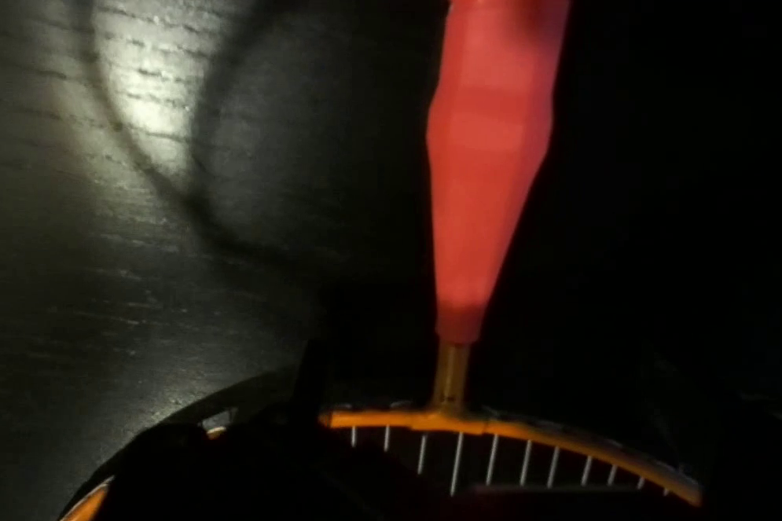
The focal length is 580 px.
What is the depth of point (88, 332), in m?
0.172
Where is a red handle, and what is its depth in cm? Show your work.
Position in the image: (490, 108)
Edges: (430, 160), (535, 175)
Span in the image = sqrt((535 - 430)**2 + (175 - 160)**2) = 106 px
Physical span ~ 2.3 cm
Distance = focal length * physical span / span in the image = 580 * 2.3 / 106 = 12.6 cm
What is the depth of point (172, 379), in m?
0.178
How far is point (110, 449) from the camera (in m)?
0.189
